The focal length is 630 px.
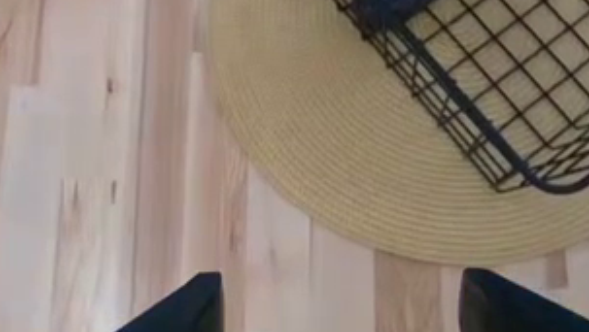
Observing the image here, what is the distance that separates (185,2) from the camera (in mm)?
481

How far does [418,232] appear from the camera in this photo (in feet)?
1.44

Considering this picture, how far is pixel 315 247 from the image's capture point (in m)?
0.43

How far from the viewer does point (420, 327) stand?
1.384 ft

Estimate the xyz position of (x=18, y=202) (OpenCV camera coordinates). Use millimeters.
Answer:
(-194, 26, 437)

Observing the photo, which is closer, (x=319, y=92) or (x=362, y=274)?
(x=362, y=274)

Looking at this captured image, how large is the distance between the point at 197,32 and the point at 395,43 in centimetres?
14.9

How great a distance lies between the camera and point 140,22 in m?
0.48

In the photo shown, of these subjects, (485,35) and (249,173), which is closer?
(249,173)

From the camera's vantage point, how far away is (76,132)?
452mm

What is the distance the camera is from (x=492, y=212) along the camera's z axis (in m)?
0.44

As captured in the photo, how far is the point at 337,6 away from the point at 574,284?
263 millimetres

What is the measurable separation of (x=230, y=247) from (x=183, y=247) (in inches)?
1.27

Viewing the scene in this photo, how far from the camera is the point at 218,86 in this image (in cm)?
46.3

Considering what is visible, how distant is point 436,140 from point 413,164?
25mm

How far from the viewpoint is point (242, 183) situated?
445 mm

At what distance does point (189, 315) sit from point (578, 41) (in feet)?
1.54

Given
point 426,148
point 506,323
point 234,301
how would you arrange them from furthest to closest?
point 426,148 → point 234,301 → point 506,323

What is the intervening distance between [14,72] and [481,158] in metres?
0.35

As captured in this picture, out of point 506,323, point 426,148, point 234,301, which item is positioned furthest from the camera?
point 426,148

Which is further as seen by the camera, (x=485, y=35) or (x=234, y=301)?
(x=485, y=35)

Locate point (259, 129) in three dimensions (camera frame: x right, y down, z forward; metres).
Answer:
(-0.026, -0.026, 0.455)

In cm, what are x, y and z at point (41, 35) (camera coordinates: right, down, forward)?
(-19.0, -9.7, 47.2)
